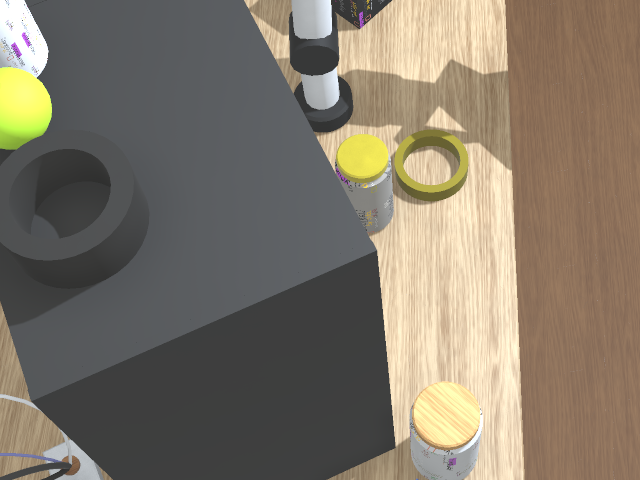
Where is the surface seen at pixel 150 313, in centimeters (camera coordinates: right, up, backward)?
(-12.4, -5.4, -76.4)

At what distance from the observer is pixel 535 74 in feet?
7.449

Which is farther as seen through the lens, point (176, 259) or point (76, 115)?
point (76, 115)

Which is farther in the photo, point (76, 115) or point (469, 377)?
point (469, 377)

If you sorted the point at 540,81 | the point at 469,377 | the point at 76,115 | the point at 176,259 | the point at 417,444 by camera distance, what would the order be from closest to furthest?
the point at 176,259 → the point at 76,115 → the point at 417,444 → the point at 469,377 → the point at 540,81

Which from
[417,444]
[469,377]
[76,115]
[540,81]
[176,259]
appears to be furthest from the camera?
[540,81]

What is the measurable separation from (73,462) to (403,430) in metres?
0.391

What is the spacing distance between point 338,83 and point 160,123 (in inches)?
24.66

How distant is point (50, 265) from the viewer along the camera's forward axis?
74.4 cm

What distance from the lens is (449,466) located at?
3.717ft

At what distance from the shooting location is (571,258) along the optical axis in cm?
206.2

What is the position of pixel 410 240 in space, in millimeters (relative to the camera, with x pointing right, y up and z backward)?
(118, -1, -1354)

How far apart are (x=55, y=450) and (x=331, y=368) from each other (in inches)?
18.43

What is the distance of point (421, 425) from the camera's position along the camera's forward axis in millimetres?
1090

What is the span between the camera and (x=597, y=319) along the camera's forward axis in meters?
1.999

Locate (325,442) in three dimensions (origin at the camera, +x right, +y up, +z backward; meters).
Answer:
(0.006, -0.214, -1.101)

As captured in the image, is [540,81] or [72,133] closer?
[72,133]

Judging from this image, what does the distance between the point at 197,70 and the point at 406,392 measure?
21.80 inches

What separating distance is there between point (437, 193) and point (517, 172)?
847mm

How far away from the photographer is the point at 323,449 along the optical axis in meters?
1.119

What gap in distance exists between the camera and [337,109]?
1416 millimetres

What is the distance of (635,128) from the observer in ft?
7.170

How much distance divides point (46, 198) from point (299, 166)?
200 mm
